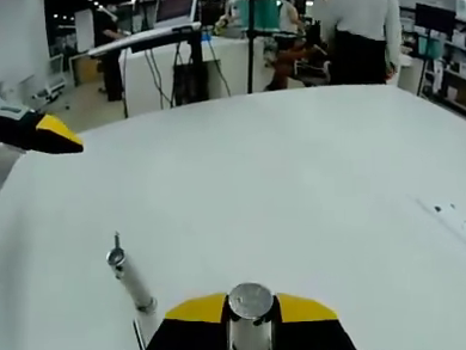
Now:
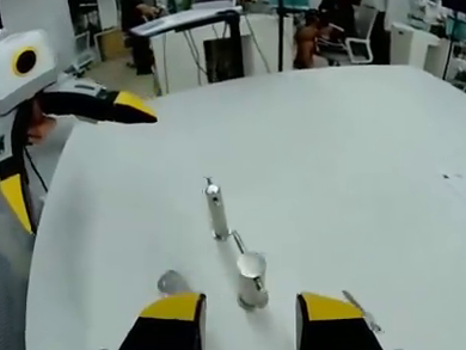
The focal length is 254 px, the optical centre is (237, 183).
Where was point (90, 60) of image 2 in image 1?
[62, 84]
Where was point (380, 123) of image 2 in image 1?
[354, 146]
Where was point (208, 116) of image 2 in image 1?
[155, 144]
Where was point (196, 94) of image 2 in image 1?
[152, 118]
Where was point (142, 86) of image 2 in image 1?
[113, 113]
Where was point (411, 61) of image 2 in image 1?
[387, 81]
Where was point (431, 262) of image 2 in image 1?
[425, 318]
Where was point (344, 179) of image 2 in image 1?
[310, 219]
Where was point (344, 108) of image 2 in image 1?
[312, 130]
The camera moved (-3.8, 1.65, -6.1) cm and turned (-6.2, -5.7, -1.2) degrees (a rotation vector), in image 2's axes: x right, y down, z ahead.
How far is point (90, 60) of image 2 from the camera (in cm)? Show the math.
Match in image 1: (62, 84)
Lens distortion: too large to triangulate
Depth by eye ≈ 331.6 cm
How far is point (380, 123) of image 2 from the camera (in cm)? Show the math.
Match in image 1: (354, 146)
Lens distortion: too large to triangulate
Depth by eye ≈ 41.0 cm
